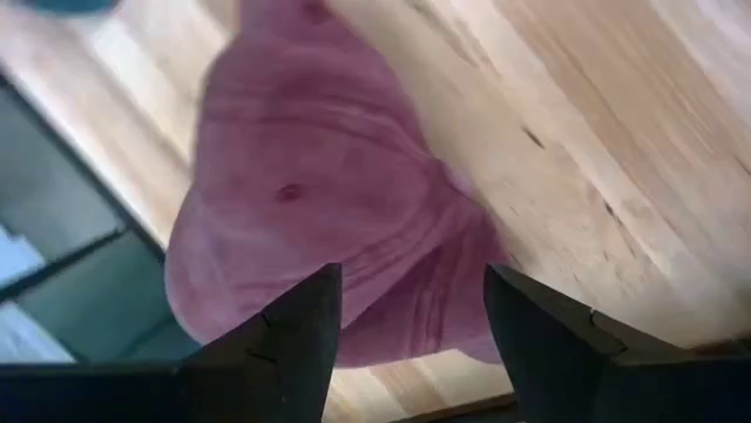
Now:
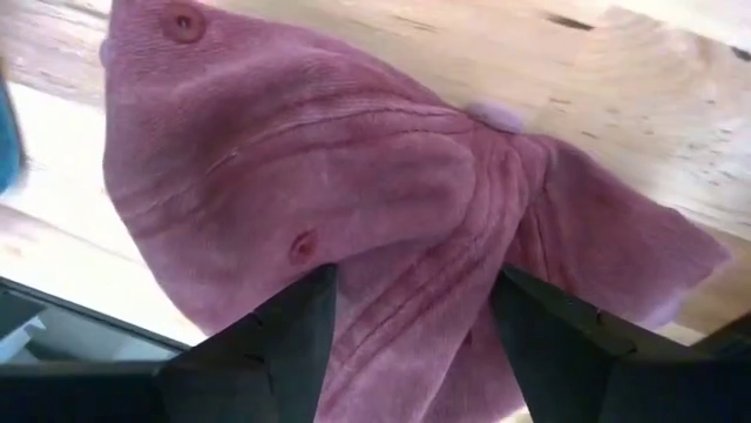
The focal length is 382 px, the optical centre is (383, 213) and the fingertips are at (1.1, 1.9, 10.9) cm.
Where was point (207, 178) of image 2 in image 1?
[270, 109]
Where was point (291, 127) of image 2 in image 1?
[338, 111]
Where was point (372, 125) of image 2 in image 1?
[386, 137]
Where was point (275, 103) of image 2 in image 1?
[339, 91]
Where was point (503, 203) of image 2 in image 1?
[429, 229]
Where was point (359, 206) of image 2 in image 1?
[347, 185]
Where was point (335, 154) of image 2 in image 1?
[354, 142]
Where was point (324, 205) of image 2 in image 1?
[326, 171]
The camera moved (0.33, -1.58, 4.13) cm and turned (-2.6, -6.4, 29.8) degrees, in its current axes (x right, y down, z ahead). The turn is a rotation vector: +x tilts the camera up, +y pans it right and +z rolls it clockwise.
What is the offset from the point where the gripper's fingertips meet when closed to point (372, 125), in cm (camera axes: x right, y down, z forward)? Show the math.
Same point in image 1: (386, 137)
Lens distortion: small
With the camera's turn undone = (386, 137) rotated by (2.6, 6.4, -29.8) degrees = (384, 117)
Disparity in x = 384 - 372 = 12 px
Pixels from centre = 384 - 383 = 1 px
Depth = (focal length * move right - pixels from centre * move ahead) / disparity = (382 * 0.33 - 1 * 4.13) / 12 = (126.06 - 4.13) / 12 = 121.93 / 12 = 10.2 cm
Right of the camera = (x - centre x) * depth / focal length = (372 - 383) * 10.2 / 382 = -0.3 cm
Down from the camera = (y - centre y) * depth / focal length = (125 - 213) * 10.2 / 382 = -2.3 cm
Offset = (right, down, depth) - fingertips = (-0.3, -2.3, 10.2) - (1.1, 1.9, 10.9) = (-1.4, -4.2, -0.7) cm
Between the fingers? no
